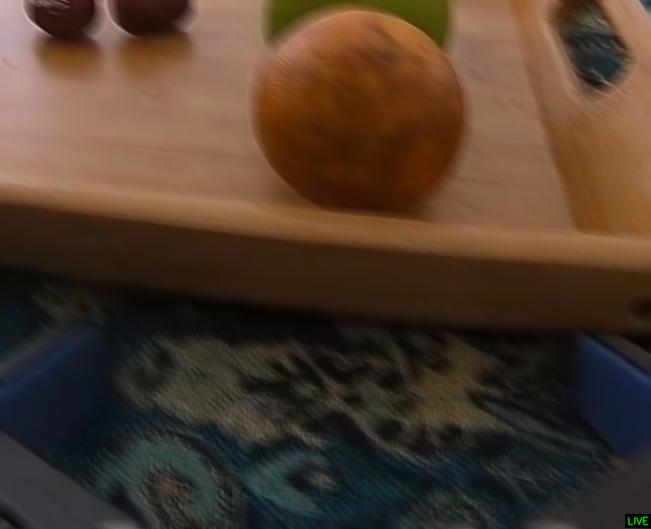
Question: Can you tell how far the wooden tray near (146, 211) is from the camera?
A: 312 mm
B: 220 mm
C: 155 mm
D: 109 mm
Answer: C

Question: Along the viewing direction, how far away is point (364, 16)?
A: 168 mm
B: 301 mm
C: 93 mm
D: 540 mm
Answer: A

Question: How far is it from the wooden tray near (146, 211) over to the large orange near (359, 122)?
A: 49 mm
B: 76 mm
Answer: A

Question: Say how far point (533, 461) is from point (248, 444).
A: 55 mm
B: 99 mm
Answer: A

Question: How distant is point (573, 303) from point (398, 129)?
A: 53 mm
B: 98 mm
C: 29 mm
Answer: A

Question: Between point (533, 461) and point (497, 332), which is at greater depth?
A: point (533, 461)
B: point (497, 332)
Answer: B

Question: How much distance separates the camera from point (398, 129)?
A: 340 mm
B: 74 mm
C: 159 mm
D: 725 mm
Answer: C

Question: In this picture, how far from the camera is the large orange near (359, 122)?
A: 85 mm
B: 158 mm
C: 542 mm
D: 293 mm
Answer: B

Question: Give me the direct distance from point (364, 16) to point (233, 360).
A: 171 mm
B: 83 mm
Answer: B

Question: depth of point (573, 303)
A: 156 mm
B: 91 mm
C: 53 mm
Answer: A

